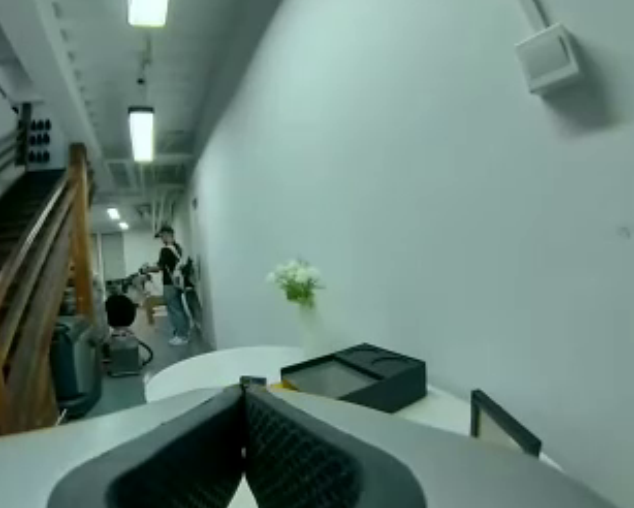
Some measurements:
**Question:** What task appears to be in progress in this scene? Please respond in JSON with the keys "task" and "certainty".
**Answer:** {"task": "positioning the gripper near a dark box on a white table, possibly to handle the box or its contents", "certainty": "low"}

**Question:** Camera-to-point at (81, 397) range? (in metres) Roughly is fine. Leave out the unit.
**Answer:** 1.8

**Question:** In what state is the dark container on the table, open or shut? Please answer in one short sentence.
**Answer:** The dark container is open.

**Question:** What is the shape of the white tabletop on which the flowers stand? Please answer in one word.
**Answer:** Round

